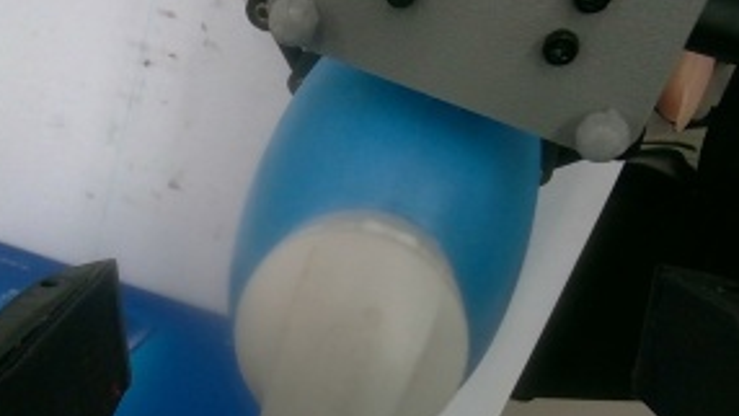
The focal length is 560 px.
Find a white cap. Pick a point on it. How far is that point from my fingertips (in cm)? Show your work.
Where the fingertips would meet: pixel (371, 282), depth ≈ 11.4 cm
White cap: pixel (352, 324), depth ≈ 7.0 cm
Ahead = object depth - fingertip depth = 7.0 - 11.4 = -4.4 cm
Right of the fingertips ≈ -0.6 cm
Down from the fingertips ≈ 0.2 cm
Distance = √(ahead² + right² + down²) = √((-4.4)² + (-0.6)² + 0.2²) = 4.4 cm
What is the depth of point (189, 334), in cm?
34.1
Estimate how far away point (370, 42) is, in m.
0.09
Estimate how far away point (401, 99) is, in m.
0.10
